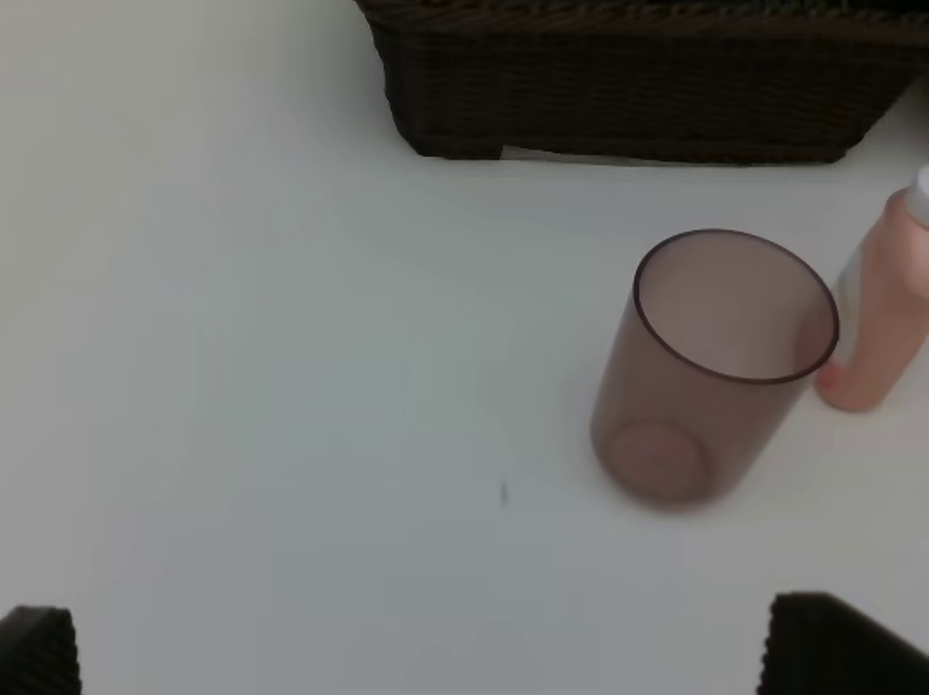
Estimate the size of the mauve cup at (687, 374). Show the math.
Real size ≈ 11.3 cm
Edges: (614, 476), (780, 247)
Size in the image = √((780 − 614)² + (476 − 247)²) = 283 px
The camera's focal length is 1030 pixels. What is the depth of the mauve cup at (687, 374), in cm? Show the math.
Distance = focal length × real size / size in the image = 1030 × 11.3 / 283 = 41.1 cm
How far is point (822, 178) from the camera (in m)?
0.564
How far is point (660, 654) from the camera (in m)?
0.396
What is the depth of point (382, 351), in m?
0.483
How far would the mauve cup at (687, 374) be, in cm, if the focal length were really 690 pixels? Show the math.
Distance = focal length × real size / size in the image = 690 × 11.3 / 283 = 27.6 cm
